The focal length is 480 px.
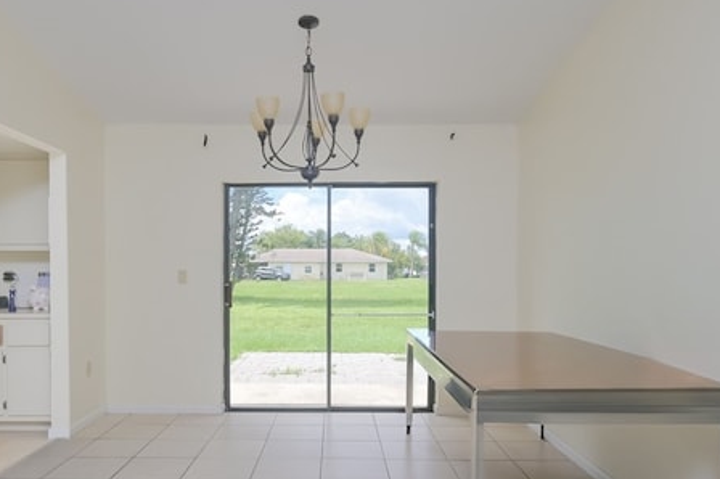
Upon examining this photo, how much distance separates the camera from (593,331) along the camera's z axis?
3039 millimetres

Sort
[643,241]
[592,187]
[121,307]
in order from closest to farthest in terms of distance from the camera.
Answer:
[643,241], [592,187], [121,307]

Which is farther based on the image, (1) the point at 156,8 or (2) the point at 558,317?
(2) the point at 558,317

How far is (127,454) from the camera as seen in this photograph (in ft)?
10.1

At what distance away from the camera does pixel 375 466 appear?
3.00m

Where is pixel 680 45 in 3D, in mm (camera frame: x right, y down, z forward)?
(1430, -868, 2353)

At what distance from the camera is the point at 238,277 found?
13.6ft

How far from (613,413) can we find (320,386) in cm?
276

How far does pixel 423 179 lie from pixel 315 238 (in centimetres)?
106

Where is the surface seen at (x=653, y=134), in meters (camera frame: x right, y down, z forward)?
(1.42, -0.51, 2.53)

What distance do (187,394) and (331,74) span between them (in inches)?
113

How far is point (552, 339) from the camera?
308cm

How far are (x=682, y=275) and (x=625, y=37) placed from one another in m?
1.33

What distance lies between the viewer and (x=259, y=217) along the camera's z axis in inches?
165

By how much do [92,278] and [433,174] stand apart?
298 cm

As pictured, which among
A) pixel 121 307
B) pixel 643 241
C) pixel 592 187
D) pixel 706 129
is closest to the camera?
pixel 706 129

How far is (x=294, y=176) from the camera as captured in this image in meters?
4.14

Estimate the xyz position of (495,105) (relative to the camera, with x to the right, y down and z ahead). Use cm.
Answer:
(106, -106, 398)

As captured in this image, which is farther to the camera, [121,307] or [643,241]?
[121,307]

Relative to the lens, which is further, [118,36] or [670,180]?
[118,36]

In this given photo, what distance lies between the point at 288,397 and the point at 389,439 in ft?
3.62

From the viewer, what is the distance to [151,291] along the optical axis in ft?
13.1

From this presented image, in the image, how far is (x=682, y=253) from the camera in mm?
2305
